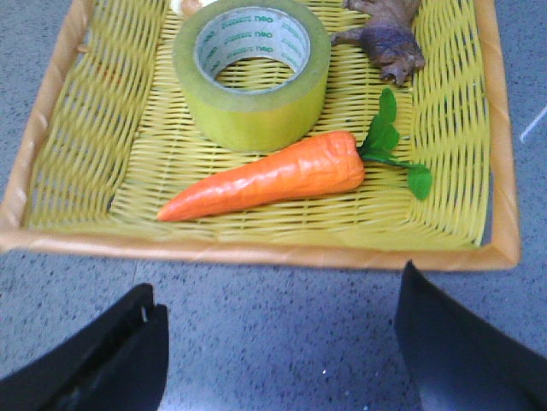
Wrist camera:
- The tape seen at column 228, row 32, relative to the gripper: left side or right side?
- left
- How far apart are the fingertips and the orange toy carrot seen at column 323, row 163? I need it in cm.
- roughly 16.6 cm
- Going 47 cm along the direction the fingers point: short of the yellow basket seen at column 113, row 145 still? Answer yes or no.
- no
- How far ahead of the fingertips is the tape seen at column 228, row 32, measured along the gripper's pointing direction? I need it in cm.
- roughly 25.2 cm
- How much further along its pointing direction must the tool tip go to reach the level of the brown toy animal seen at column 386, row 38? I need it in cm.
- roughly 25.0 cm
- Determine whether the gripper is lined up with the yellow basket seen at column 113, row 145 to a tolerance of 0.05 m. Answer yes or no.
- no
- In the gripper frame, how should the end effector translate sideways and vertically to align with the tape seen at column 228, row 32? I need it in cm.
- left: 3.7 cm / up: 7.4 cm
